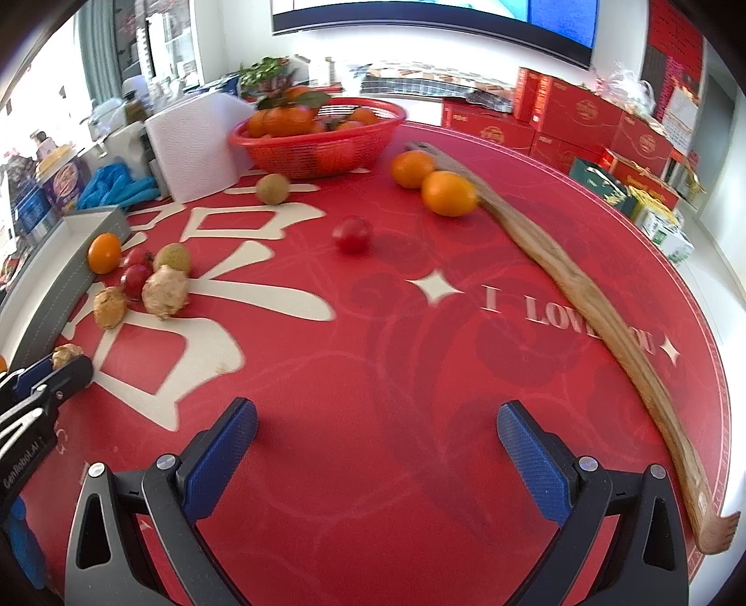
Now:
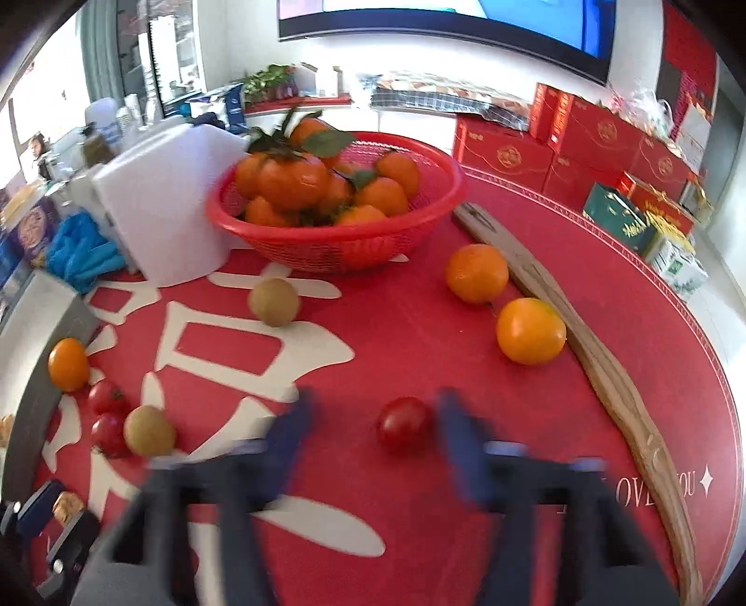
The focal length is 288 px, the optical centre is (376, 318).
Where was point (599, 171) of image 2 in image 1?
[580, 148]
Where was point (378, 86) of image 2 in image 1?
[367, 75]
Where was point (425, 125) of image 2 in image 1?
[414, 110]
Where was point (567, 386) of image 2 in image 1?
[488, 235]
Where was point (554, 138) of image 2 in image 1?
[535, 118]
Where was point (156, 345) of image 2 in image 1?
[181, 231]
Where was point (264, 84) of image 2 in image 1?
[259, 76]
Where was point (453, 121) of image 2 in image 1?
[440, 106]
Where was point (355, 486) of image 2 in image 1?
[316, 276]
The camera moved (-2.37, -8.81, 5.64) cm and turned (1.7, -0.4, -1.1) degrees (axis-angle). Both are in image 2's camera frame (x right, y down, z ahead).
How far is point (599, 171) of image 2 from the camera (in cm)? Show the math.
In image 1: (580, 148)
Lens distortion: too large to triangulate
Depth ≈ 84.9 cm
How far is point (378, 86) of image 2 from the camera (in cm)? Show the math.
In image 1: (367, 75)
Lens distortion: too large to triangulate
Depth ≈ 102.3 cm
